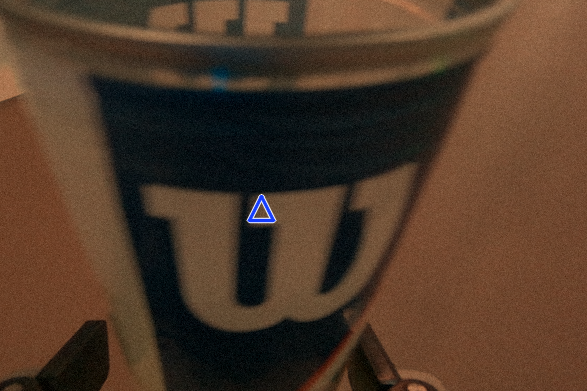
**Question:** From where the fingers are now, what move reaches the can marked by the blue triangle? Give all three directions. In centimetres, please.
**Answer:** 1 cm right, 6 cm up, 6 cm back

